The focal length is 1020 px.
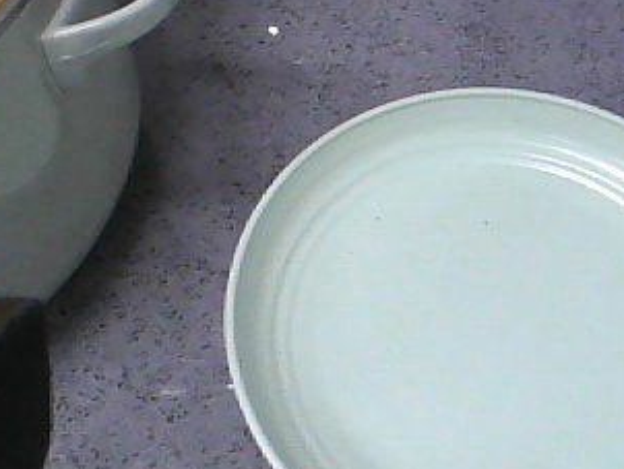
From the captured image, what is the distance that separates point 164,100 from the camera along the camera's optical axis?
0.461 meters

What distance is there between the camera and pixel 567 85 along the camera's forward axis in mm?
454

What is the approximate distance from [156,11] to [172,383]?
13.8 cm

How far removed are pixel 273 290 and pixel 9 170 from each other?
10.6 cm

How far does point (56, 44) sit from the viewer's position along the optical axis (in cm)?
31.2

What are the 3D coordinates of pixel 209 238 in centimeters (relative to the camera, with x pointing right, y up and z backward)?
(-4.0, -0.1, -41.7)

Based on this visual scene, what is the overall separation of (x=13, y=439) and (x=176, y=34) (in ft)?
1.284

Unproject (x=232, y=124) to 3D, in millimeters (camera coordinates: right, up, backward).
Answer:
(-35, 48, -451)

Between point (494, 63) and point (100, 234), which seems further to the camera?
point (494, 63)

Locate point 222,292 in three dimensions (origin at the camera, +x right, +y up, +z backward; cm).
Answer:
(-3.4, -2.2, -40.3)

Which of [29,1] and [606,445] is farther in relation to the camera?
[606,445]

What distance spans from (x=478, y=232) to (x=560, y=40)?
0.127 meters

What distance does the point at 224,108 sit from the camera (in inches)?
17.97

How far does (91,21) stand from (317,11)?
197mm

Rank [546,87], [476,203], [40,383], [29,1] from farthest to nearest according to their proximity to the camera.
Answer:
[546,87] → [476,203] → [29,1] → [40,383]

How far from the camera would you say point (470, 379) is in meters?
0.367

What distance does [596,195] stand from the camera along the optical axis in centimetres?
40.2

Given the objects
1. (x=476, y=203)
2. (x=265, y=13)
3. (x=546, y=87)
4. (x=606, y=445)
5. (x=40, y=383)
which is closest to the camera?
(x=40, y=383)

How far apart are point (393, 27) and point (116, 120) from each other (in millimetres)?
165

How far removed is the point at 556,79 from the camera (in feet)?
1.499

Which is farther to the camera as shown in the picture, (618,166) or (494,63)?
(494,63)

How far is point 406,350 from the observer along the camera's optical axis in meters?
0.375

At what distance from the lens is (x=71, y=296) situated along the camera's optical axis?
405mm
